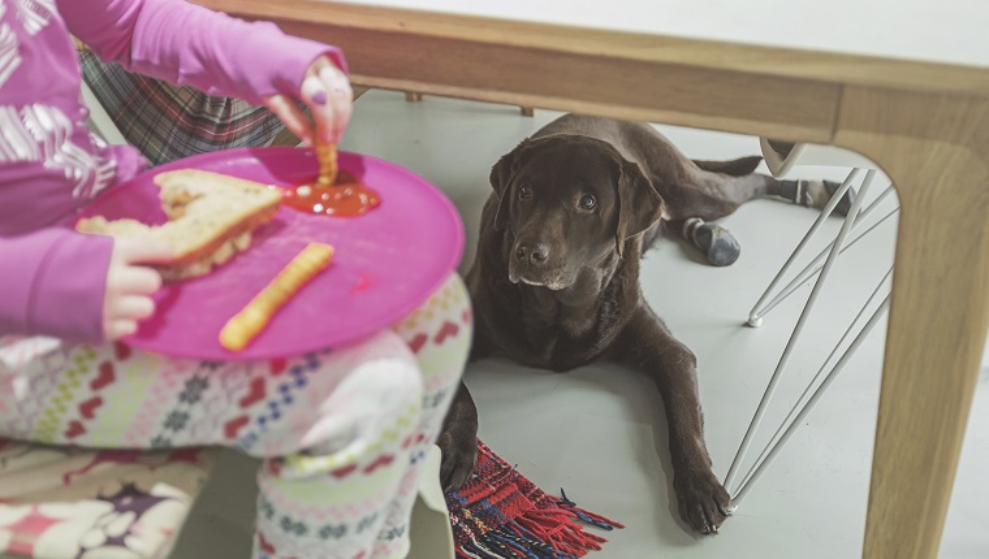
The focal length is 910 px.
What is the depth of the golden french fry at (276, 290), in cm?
78.0
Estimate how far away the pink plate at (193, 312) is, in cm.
83.4
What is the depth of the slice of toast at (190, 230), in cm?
85.8
